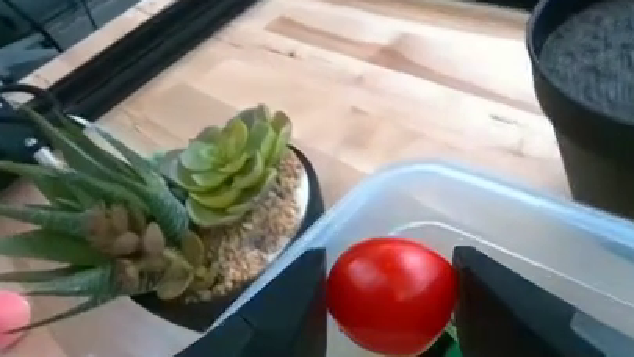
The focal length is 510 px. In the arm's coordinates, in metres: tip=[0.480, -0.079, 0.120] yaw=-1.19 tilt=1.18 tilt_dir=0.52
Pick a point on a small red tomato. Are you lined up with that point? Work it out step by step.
Small red tomato: pixel (392, 281)
Going straight down, the gripper lands at: (397, 267)
Error right in the image: about 0.001 m
Error up in the image: about -0.010 m
Image right, in the arm's axes = (cos(yaw), sin(yaw)) = (cos(-1.19), sin(-1.19)) = (0.372, -0.928)
Image up, in the arm's axes = (-sin(yaw), cos(yaw)) = (0.928, 0.372)
Move = error right * image right + error up * image up = 0.001 * (0.372, -0.928) + (-0.010) * (0.928, 0.372) = (-0.009, -0.005) m
Goal = tip + move = (0.480, -0.079) + (-0.009, -0.005) = (0.471, -0.084) m
Distance to move = sqrt((-0.009)^2 + (-0.005)^2) = 0.010 m
Lined up (within 0.02 m)? 0.010 < 0.02, so yes
